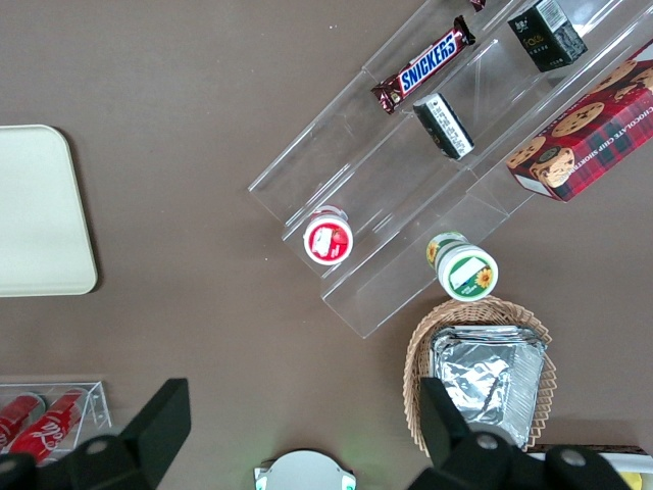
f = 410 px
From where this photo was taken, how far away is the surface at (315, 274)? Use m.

0.626

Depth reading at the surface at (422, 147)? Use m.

0.576

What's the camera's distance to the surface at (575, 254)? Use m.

0.616

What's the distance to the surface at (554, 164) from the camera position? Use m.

0.372

